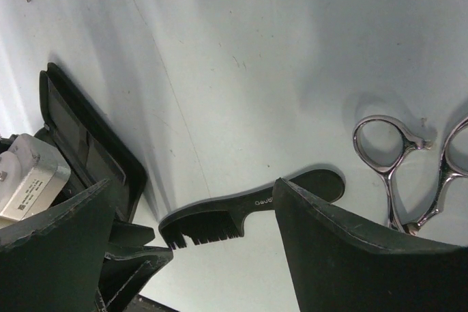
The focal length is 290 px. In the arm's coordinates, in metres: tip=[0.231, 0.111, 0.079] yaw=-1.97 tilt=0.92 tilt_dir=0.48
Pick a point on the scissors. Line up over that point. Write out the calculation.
Scissors: pixel (451, 171)
Where the gripper would land: (266, 151)
Error right in the picture ≈ 0.092 m
Error up in the picture ≈ 0.015 m (as if seen from straight overhead; perspective puts the point's pixel below the landing spot)
Picture right, in the arm's axes = (cos(yaw), sin(yaw)) = (cos(-1.97), sin(-1.97)) = (-0.389, -0.921)
Picture up, in the arm's axes = (-sin(yaw), cos(yaw)) = (0.921, -0.389)
Move = error right * picture right + error up * picture up = 0.092 * (-0.389, -0.921) + 0.015 * (0.921, -0.389) = (-0.022, -0.091) m
Goal = tip + move = (0.231, 0.111) + (-0.022, -0.091) = (0.209, 0.020) m
Length of the move = sqrt((-0.022)^2 + (-0.091)^2) = 0.094 m
Lined up before the move (within 0.02 m)? 0.094 >= 0.02, so no
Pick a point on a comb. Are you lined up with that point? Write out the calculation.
Comb: pixel (210, 220)
Where the gripper would land: (266, 151)
Error right in the picture ≈ -0.048 m
Error up in the picture ≈ -0.077 m
Picture right, in the arm's axes = (cos(yaw), sin(yaw)) = (cos(-1.97), sin(-1.97)) = (-0.389, -0.921)
Picture up, in the arm's axes = (-sin(yaw), cos(yaw)) = (0.921, -0.389)
Move = error right * picture right + error up * picture up = -0.048 * (-0.389, -0.921) + (-0.077) * (0.921, -0.389) = (-0.052, 0.074) m
Goal = tip + move = (0.231, 0.111) + (-0.052, 0.074) = (0.179, 0.185) m
Length of the move = sqrt((-0.052)^2 + 0.074^2) = 0.090 m
Lined up (within 0.02 m)? 0.090 >= 0.02, so no
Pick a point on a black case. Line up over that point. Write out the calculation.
Black case: pixel (107, 163)
Where the gripper would land: (266, 151)
Error right in the picture ≈ -0.198 m
Error up in the picture ≈ -0.065 m
Picture right, in the arm's axes = (cos(yaw), sin(yaw)) = (cos(-1.97), sin(-1.97)) = (-0.389, -0.921)
Picture up, in the arm's axes = (-sin(yaw), cos(yaw)) = (0.921, -0.389)
Move = error right * picture right + error up * picture up = -0.198 * (-0.389, -0.921) + (-0.065) * (0.921, -0.389) = (0.017, 0.208) m
Goal = tip + move = (0.231, 0.111) + (0.017, 0.208) = (0.248, 0.319) m
Length of the move = sqrt(0.017^2 + 0.208^2) = 0.209 m
Lined up before the move (within 0.02 m)? 0.209 >= 0.02, so no
